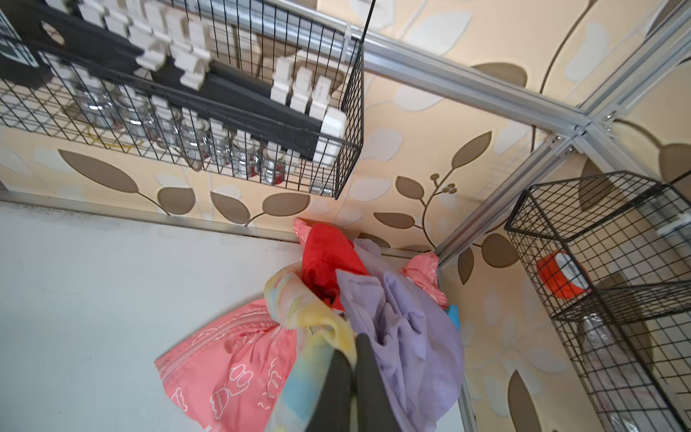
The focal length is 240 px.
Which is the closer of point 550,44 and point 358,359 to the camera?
point 358,359

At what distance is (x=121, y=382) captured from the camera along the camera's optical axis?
1.181ft

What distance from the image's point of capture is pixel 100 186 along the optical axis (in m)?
0.48

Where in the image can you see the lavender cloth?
(407,337)

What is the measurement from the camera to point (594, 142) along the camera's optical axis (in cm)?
34.5

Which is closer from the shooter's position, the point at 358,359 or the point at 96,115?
the point at 358,359

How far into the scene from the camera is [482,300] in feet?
1.71

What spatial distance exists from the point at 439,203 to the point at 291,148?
399mm

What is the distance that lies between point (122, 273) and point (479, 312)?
705 mm

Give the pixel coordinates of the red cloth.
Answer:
[328, 254]

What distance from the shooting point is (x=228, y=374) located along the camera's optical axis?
14.58 inches

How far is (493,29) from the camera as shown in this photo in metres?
0.29

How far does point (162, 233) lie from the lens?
19.86 inches

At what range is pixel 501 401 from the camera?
43.6 centimetres

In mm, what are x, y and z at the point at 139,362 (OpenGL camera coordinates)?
(-331, -222, -377)

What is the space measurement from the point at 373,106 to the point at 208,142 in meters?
0.23

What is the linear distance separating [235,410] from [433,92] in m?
0.52

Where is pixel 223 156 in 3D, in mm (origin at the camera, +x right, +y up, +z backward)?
(-124, 48, -234)

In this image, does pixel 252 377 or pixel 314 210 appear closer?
pixel 252 377
